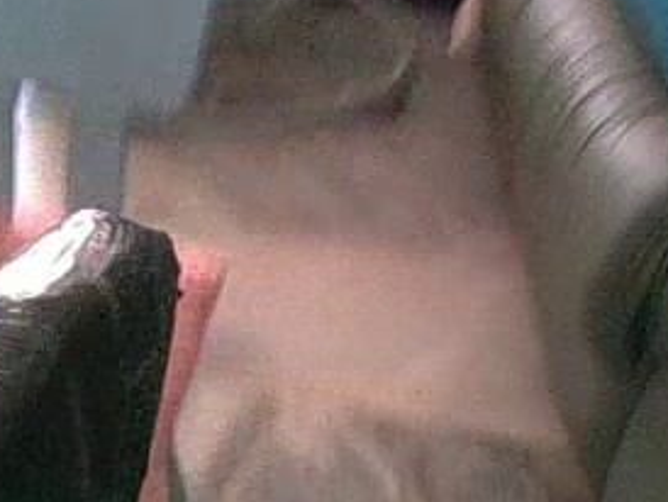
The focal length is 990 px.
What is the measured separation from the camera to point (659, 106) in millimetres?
891

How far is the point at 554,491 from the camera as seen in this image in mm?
1097

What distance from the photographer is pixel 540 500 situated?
1.087 metres

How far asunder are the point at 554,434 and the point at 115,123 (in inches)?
25.47

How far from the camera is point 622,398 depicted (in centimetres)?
91.1

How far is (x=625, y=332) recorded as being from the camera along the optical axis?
85.6 centimetres

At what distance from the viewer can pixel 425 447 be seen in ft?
3.735

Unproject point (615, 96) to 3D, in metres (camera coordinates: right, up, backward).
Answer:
(0.274, 0.151, -0.939)

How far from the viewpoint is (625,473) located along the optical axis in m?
0.926

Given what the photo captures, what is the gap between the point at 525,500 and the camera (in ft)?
3.562

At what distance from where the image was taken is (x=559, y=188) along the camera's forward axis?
3.285 ft

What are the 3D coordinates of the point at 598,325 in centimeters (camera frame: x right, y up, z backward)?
(23.7, -6.6, -87.8)

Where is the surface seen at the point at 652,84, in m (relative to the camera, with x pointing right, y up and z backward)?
(0.306, 0.161, -0.924)
